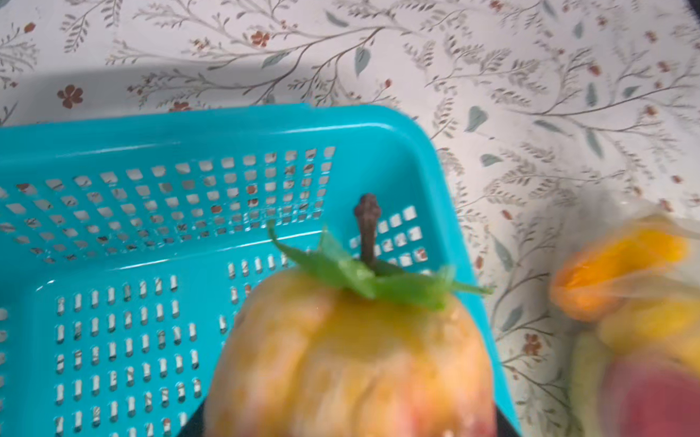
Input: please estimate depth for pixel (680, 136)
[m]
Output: Approximately 0.391 m.
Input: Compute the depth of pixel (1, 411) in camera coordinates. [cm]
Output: Approximately 19.4 cm.
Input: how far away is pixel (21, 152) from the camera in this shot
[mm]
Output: Approximately 138 mm.
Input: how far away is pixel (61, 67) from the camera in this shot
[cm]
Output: Approximately 24.9 cm.
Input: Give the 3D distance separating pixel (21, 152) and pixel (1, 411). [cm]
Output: Approximately 14.0 cm.
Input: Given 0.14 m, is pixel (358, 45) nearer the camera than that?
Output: No.
